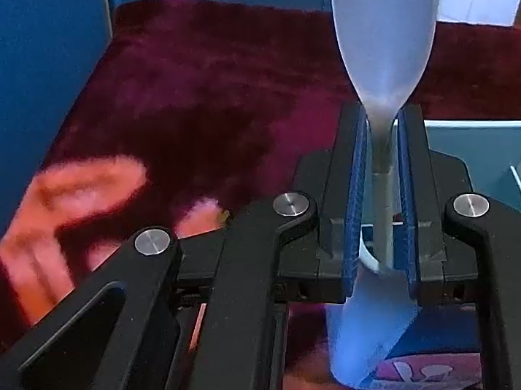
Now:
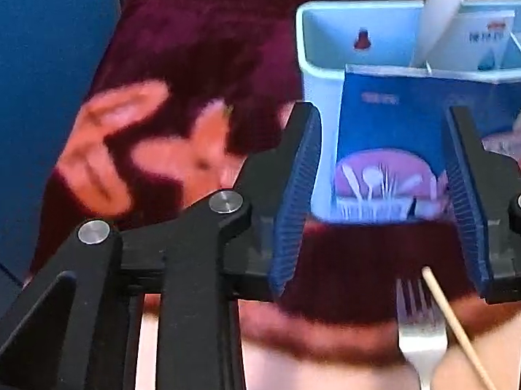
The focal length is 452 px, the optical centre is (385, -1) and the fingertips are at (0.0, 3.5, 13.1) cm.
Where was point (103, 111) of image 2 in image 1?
[59, 190]
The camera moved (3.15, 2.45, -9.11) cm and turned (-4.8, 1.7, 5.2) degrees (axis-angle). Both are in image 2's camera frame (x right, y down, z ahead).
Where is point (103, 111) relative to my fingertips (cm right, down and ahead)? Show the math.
Match in image 1: (59, 190)
Lens distortion: too large to triangulate
Depth by eye: about 28.5 cm
Right of the camera: about -21.3 cm
Down from the camera: about 8.4 cm
Offset = (right, down, depth) - fingertips = (-21.3, 8.4, 28.5) - (0.0, 3.5, 13.1) = (-21.3, 4.9, 15.4) cm
Is that point where the fingertips would close? no
